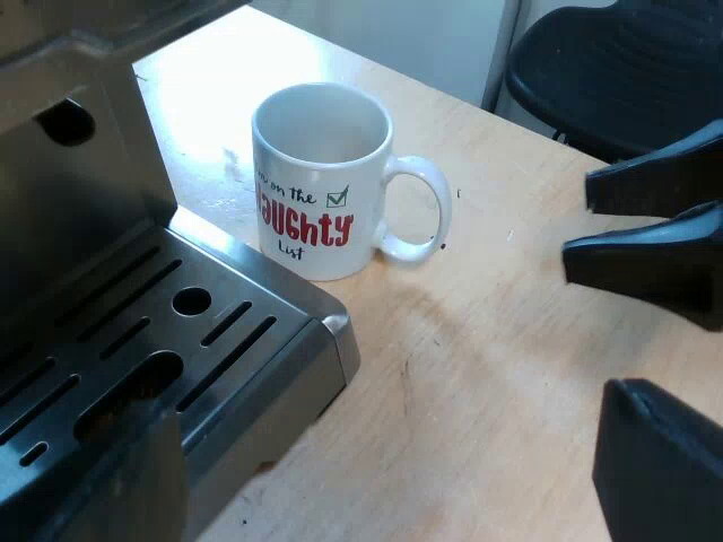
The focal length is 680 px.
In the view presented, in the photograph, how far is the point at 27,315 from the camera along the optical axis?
32.8 cm

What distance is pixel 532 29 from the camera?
1065 mm

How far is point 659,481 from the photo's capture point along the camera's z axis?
3.90 inches

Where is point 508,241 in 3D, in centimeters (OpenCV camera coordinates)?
(9.6, -3.3, 47.7)

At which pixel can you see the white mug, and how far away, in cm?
[322, 181], 36.9 cm

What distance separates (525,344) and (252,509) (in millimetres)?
187

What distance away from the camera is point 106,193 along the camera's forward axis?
0.340 metres

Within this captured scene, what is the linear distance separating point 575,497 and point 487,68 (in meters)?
1.060

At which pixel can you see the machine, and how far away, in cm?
(68, 226), 32.8 cm

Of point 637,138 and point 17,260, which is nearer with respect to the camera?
point 17,260

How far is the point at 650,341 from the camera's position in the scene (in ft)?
1.399

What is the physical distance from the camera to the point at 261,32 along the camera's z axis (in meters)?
0.634

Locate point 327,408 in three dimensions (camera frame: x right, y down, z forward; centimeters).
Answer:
(-2.4, 6.6, 37.5)

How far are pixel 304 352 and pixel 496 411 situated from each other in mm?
121

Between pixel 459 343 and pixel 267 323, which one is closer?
pixel 267 323

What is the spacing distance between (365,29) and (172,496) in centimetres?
137.6

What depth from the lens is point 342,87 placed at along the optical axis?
1.367 ft

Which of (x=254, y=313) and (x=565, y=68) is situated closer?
(x=254, y=313)

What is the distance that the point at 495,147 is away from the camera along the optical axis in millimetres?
548
